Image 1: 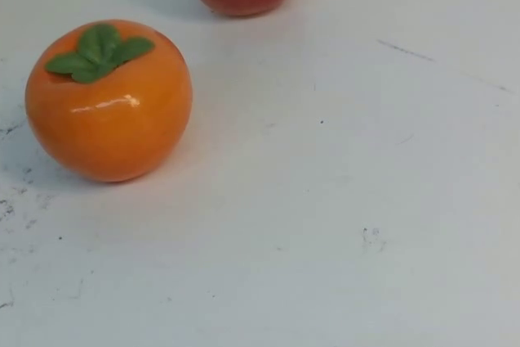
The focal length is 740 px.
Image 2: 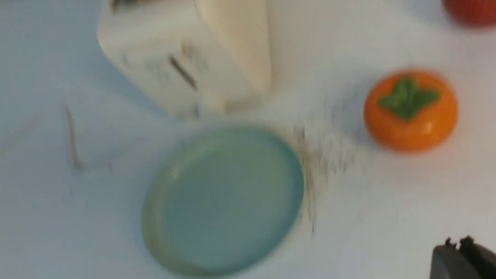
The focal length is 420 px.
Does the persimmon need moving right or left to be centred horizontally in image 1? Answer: Right
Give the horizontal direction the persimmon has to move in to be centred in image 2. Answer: Left
